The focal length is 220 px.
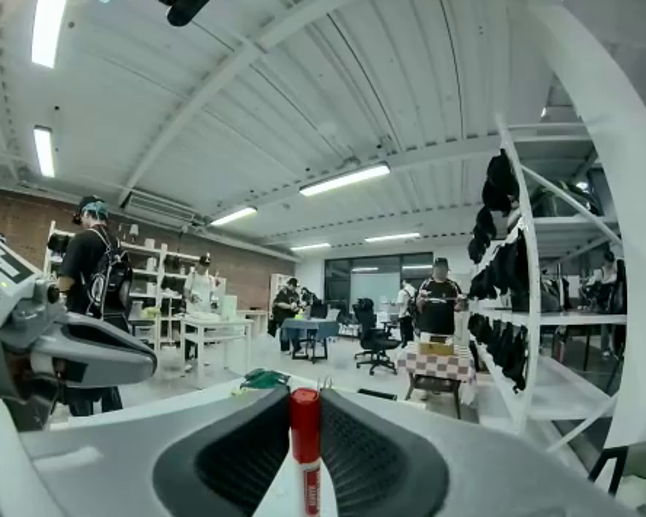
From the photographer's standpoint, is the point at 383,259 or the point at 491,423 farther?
the point at 383,259

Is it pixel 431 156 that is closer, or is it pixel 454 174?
pixel 431 156

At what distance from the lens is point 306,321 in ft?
11.53

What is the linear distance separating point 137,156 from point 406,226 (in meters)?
4.67

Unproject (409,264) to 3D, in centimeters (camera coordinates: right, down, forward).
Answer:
(197.5, 11.0, 489.3)

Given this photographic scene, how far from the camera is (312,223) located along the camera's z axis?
16.191 ft

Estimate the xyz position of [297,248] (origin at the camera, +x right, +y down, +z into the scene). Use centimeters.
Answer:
(-59.8, -24.6, 517.1)

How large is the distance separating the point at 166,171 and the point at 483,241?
3962 mm

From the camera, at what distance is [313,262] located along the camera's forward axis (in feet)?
17.27

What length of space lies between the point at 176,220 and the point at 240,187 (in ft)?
5.77

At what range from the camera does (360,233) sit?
15.414 ft

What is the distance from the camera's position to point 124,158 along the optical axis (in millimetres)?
2245

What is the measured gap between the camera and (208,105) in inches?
70.80

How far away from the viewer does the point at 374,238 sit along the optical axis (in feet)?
15.48

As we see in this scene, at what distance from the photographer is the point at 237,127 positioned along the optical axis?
213.7 cm

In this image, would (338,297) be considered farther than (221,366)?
Yes

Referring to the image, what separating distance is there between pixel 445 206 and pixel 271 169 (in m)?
3.06
